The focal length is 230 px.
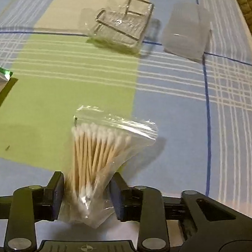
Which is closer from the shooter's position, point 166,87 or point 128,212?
point 128,212

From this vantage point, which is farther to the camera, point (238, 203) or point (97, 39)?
point (97, 39)

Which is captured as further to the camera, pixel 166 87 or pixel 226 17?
pixel 226 17

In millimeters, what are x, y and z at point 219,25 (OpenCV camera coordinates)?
(142, -144, 293)

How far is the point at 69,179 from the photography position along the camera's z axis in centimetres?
13.3

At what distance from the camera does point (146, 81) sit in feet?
0.776

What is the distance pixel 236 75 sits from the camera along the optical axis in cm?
25.0

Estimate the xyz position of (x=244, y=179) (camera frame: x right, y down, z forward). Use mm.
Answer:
(113, 49, 189)

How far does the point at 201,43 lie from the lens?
0.861 ft

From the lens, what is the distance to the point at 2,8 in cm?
30.0

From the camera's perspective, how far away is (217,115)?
0.726 feet

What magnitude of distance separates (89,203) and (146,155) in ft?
0.272

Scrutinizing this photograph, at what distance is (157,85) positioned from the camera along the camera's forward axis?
0.234 meters

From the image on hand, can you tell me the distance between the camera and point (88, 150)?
143 millimetres

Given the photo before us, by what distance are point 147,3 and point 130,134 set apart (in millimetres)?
184

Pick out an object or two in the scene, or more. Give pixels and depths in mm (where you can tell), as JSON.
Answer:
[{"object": "plastic cup", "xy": [186, 33], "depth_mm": 268}, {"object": "wire rack", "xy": [124, 24]}, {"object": "swab bag", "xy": [102, 150], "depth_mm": 142}]

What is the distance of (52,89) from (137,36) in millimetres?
108

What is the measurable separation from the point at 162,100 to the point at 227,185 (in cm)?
10.3
